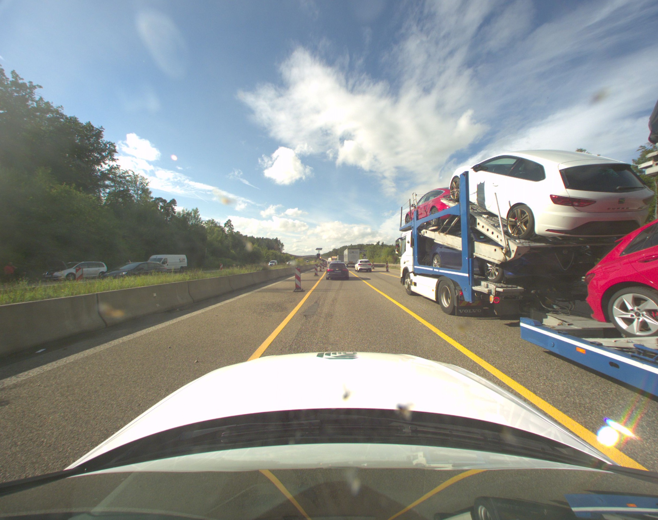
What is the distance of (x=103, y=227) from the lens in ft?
86.7

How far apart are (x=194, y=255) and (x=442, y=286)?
5117 cm

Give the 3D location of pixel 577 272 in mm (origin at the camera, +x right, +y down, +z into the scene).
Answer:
(4400, 254, 4442)

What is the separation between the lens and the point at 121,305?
648 cm

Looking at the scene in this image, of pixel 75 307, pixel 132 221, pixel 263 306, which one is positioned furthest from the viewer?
pixel 132 221

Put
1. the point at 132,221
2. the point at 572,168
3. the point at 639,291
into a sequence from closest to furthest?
1. the point at 639,291
2. the point at 572,168
3. the point at 132,221

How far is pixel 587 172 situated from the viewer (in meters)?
3.71

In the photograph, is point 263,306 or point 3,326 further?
point 263,306

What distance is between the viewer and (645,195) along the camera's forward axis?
3579 mm

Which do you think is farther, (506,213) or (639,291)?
(506,213)

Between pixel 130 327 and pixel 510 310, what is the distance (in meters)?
8.91

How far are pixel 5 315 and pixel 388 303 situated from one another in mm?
8774

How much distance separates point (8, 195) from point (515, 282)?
32.9 m

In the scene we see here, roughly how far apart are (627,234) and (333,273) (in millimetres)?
15930

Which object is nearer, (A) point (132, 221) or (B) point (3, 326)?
(B) point (3, 326)

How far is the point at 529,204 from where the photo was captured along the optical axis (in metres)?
4.36

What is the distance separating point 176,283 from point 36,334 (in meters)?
4.22

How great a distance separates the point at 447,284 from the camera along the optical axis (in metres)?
6.76

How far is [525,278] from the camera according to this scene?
4.87 metres

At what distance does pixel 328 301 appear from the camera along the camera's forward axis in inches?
361

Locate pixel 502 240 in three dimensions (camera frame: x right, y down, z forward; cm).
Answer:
(321, -35, 467)

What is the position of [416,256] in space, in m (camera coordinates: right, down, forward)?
(3.12, -0.08, 9.24)

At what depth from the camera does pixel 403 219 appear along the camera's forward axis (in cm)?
1119
